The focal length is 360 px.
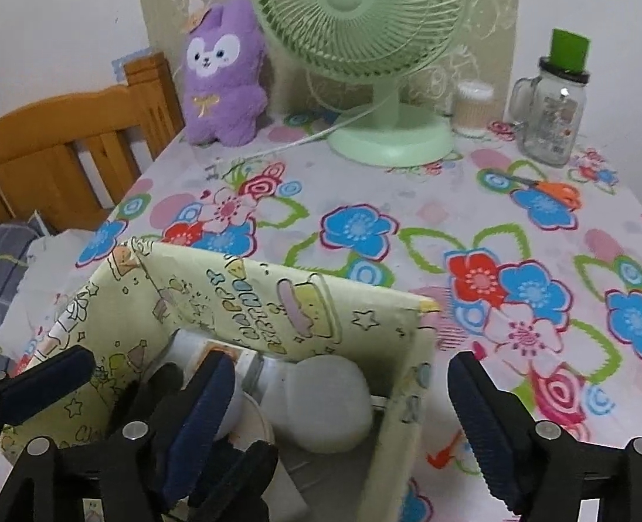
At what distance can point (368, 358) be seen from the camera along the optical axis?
19.8 cm

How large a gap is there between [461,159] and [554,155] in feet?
0.446

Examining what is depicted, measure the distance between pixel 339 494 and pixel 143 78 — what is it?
0.620 meters

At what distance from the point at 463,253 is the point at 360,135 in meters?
0.219

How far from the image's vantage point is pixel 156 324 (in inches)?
9.43

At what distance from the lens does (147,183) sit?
45.5 centimetres

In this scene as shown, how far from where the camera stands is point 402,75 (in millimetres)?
334

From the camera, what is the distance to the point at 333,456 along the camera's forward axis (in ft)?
0.640

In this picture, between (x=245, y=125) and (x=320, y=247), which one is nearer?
(x=320, y=247)

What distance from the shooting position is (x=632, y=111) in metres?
0.432

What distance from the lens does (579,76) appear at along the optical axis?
1.042ft

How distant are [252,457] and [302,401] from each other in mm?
82

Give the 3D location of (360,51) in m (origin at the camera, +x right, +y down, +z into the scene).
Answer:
(0.036, -0.202, 0.306)

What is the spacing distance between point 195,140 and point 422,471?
1.686 feet

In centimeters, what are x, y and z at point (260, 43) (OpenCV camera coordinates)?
(-8.9, -30.7, 43.9)

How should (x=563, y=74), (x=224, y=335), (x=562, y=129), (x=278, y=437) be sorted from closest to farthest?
(x=278, y=437)
(x=224, y=335)
(x=563, y=74)
(x=562, y=129)

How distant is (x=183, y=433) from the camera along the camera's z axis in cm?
7.6

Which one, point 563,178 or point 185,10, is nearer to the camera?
point 563,178

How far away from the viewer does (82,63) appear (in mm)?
511

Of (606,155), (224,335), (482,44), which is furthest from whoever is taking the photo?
(606,155)

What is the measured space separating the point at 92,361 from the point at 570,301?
0.347 metres

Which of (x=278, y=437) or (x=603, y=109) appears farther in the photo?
(x=603, y=109)

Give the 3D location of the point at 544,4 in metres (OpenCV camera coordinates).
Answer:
(0.330, -0.390, 0.363)
